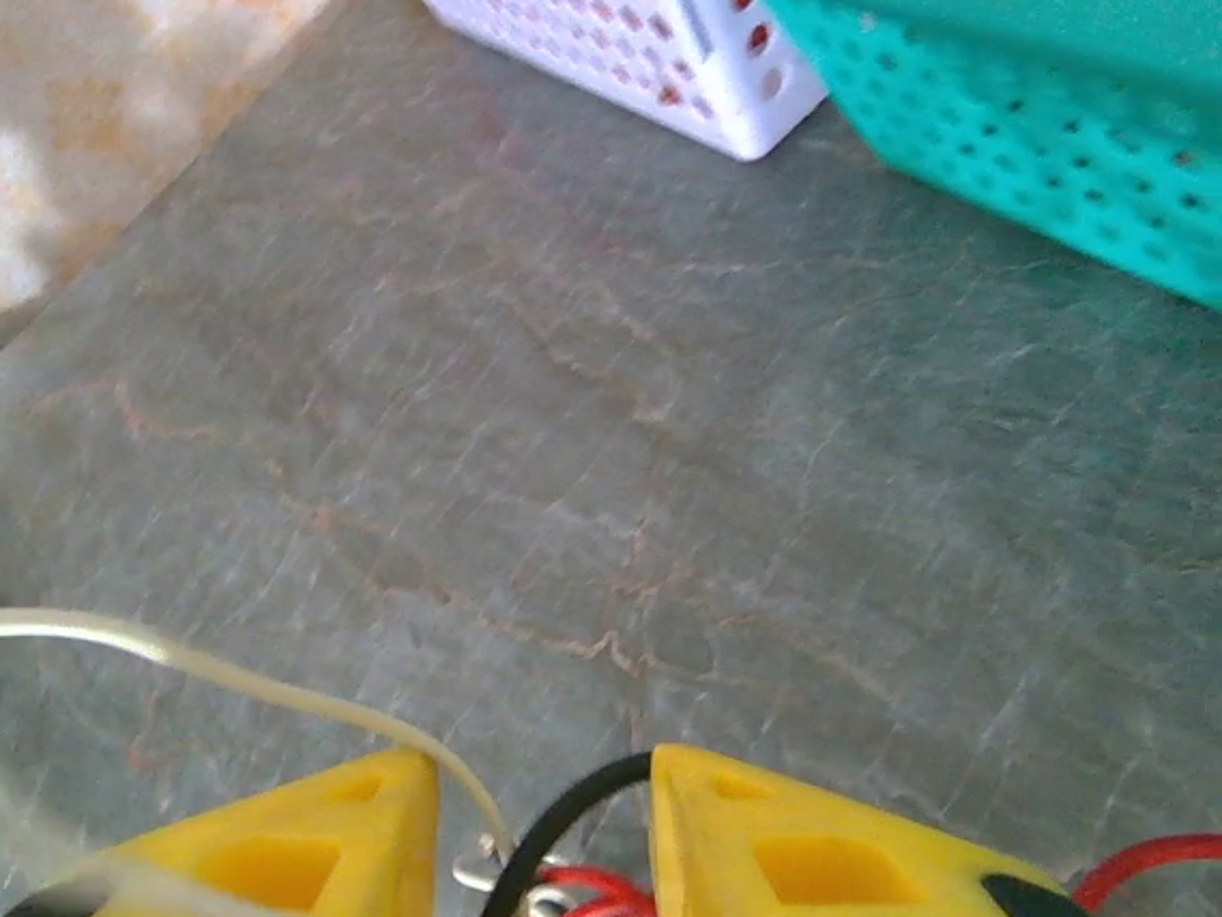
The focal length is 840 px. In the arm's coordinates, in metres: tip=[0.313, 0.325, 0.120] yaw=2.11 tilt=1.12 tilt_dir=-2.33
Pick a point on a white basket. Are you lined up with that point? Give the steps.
White basket: pixel (675, 41)
Going straight down, the gripper lands at: (791, 894)
Gap right in the picture ≈ 0.018 m (measured parallel to the ground, though from here the point appears left of the landing spot)
Gap up in the picture ≈ 0.205 m
Picture right, in the arm's axes = (cos(yaw), sin(yaw)) = (cos(2.11), sin(2.11)) = (-0.513, 0.858)
Picture up, in the arm's axes = (-sin(yaw), cos(yaw)) = (-0.858, -0.513)
Move = gap right × picture right + gap up × picture up = 0.018 × (-0.513, 0.858) + 0.205 × (-0.858, -0.513) = (-0.185, -0.090) m
Goal = tip + move = (0.313, 0.325) + (-0.185, -0.090) = (0.128, 0.235) m
Distance to move = √((-0.185)² + (-0.090)²) = 0.206 m
Lined up (within 0.02 m)? 0.206 ≥ 0.02, so no
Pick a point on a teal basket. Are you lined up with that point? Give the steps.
Teal basket: pixel (1042, 89)
Going straight down, the gripper lands at: (791, 894)
Gap right in the picture ≈ 0.082 m
Gap up in the picture ≈ 0.110 m
Picture right, in the arm's axes = (cos(yaw), sin(yaw)) = (cos(2.11), sin(2.11)) = (-0.513, 0.858)
Picture up, in the arm's axes = (-sin(yaw), cos(yaw)) = (-0.858, -0.513)
Move = gap right × picture right + gap up × picture up = 0.082 × (-0.513, 0.858) + 0.110 × (-0.858, -0.513) = (-0.136, 0.014) m
Goal = tip + move = (0.313, 0.325) + (-0.136, 0.014) = (0.177, 0.339) m
Distance to move = √((-0.136)² + 0.014²) = 0.137 m
Lined up (within 0.02 m)? 0.137 ≥ 0.02, so no
